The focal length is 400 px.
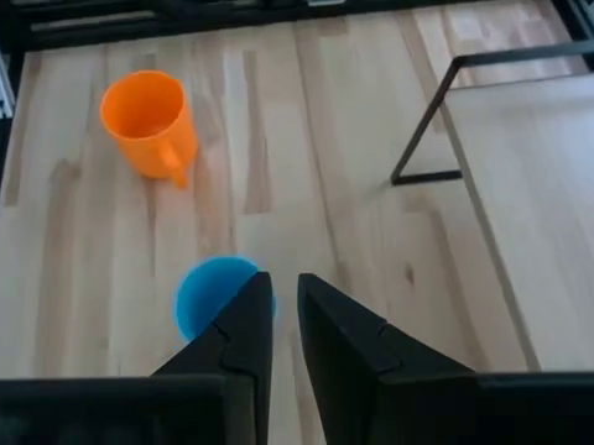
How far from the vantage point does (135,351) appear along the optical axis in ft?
1.243

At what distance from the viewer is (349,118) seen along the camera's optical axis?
495mm

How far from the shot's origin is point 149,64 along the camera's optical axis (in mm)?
518

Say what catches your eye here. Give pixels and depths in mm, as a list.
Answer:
- shelf [555, 186]: 297 mm
- orange mug [146, 118]: 435 mm
- blue cup [208, 297]: 364 mm

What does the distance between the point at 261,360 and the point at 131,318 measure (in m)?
0.371

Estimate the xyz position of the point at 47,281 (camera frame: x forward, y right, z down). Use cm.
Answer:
(40.0, -26.3, 6.2)

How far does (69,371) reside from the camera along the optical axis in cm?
36.8

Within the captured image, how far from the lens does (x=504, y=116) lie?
319 millimetres

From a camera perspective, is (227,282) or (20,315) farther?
(20,315)

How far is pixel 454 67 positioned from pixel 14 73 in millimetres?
539

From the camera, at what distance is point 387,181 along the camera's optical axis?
0.464 meters

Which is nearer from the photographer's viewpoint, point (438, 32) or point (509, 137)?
point (509, 137)

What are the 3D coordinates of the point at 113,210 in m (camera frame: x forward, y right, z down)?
(0.435, -0.206, -0.013)

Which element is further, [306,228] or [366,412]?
[306,228]

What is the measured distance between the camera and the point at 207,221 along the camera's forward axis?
0.436 meters

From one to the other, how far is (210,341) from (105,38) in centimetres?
58.9

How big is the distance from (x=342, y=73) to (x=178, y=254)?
12.04 inches

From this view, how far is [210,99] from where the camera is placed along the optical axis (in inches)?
19.65
